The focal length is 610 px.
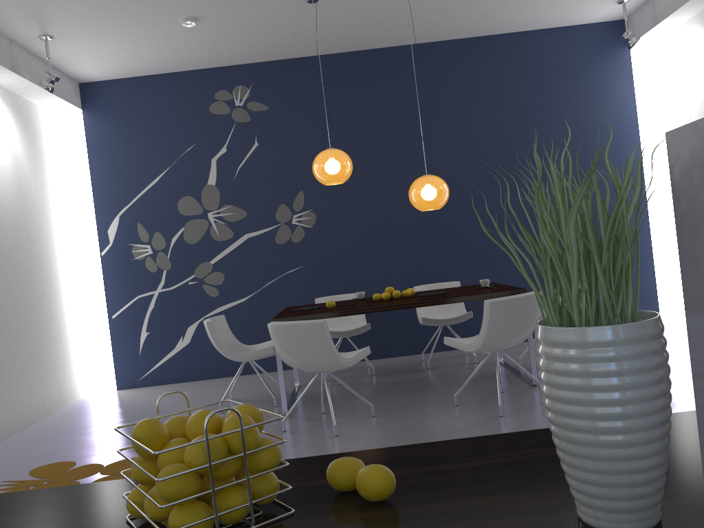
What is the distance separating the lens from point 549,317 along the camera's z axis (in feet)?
2.46

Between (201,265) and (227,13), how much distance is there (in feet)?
9.00

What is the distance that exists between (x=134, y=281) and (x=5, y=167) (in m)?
1.81

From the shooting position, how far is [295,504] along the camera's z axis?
2.97ft

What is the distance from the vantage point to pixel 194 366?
6924mm

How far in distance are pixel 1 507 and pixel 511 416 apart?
3.56m

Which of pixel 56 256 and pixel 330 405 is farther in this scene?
pixel 56 256

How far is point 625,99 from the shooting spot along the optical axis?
22.7ft

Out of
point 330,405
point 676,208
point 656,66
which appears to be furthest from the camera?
point 656,66

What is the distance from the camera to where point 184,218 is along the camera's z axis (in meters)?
6.90

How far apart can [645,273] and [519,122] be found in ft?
7.35

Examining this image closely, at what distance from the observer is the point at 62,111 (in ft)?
22.4

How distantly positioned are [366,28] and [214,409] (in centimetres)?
403

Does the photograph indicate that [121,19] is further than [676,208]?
Yes

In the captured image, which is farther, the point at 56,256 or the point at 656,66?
the point at 656,66

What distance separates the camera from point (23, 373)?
221 inches

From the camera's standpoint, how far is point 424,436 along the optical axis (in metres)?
3.91

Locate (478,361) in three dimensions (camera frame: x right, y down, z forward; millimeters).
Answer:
(1278, 980, 6144)

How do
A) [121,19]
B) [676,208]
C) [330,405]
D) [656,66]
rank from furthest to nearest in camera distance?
[656,66], [121,19], [330,405], [676,208]

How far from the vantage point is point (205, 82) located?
22.6 ft

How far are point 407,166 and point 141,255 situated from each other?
3.17 meters

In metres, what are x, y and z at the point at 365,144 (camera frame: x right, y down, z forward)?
(0.15, -1.35, 6.90)

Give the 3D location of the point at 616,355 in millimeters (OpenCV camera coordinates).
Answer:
(291, 100, 671)
